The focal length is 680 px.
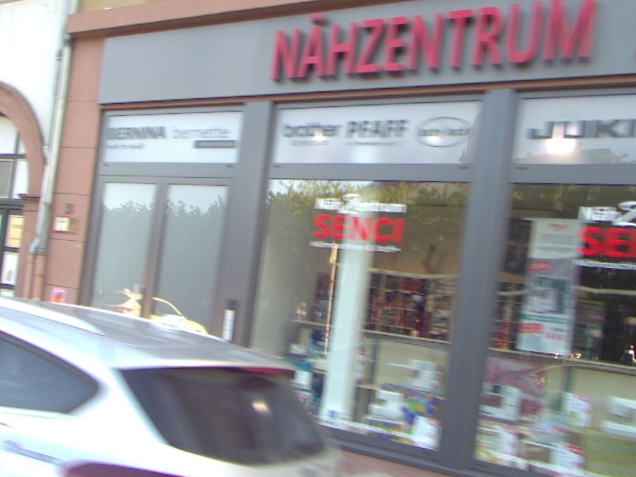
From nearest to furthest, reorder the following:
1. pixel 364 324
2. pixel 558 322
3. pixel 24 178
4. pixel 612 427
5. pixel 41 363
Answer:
1. pixel 41 363
2. pixel 612 427
3. pixel 558 322
4. pixel 364 324
5. pixel 24 178

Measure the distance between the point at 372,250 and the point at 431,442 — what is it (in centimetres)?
178

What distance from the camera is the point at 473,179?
6144mm

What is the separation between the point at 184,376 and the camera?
2342 mm

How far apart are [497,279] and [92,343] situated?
424 centimetres

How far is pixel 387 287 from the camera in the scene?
954 cm

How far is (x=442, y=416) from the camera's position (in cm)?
718

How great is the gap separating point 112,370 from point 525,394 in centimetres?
545

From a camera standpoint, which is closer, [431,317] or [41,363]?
[41,363]

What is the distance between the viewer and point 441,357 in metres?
7.31

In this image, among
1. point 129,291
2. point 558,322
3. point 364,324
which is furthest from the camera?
point 129,291

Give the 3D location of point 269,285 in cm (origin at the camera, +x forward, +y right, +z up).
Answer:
(770, -56, -52)

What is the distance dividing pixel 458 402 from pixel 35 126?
6.21 meters

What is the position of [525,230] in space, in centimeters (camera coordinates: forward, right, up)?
(912, 267, 7)

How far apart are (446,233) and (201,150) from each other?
3.85 metres

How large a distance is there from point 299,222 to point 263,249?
135cm

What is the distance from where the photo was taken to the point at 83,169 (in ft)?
26.8

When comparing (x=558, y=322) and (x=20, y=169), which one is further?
(x=20, y=169)

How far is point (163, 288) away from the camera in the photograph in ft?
24.4

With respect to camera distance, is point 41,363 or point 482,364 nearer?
point 41,363

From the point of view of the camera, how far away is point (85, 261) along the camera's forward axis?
801 cm

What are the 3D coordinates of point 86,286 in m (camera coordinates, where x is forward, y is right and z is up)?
(7.93, -2.79, -0.55)

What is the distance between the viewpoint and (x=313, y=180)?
22.3 ft
